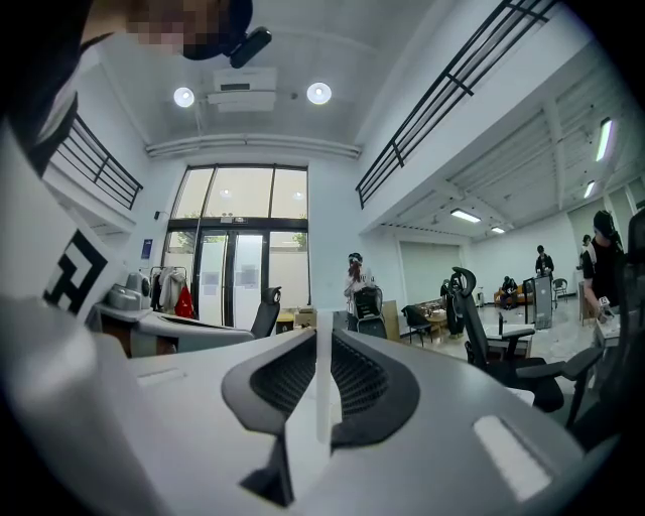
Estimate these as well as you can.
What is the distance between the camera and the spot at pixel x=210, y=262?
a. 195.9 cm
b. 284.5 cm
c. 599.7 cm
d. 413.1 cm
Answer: b
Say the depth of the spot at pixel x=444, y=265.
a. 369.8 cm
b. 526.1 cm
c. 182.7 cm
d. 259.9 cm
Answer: a
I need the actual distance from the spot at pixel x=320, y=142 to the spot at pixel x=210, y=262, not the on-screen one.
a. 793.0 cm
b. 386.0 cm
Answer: b
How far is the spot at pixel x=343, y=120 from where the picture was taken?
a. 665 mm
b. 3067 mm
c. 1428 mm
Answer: b
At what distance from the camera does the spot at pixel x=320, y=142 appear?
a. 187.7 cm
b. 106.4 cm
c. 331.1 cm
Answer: c
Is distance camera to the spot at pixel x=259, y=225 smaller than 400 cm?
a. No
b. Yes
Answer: b
